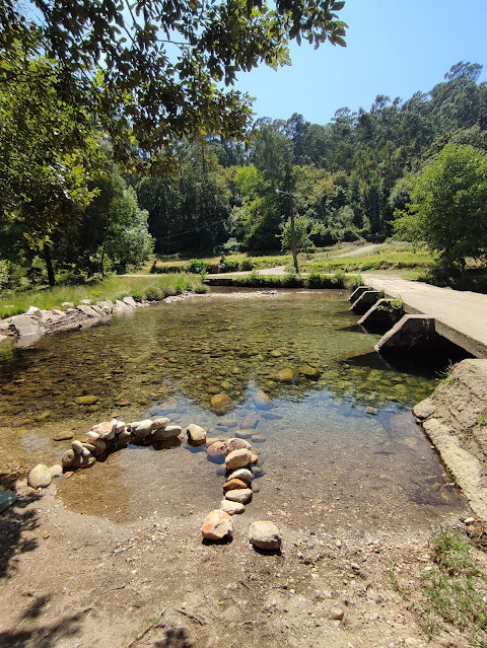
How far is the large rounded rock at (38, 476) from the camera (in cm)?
398.2
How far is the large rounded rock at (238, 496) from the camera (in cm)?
355.7
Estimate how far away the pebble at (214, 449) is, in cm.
458.8
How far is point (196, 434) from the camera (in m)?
4.922
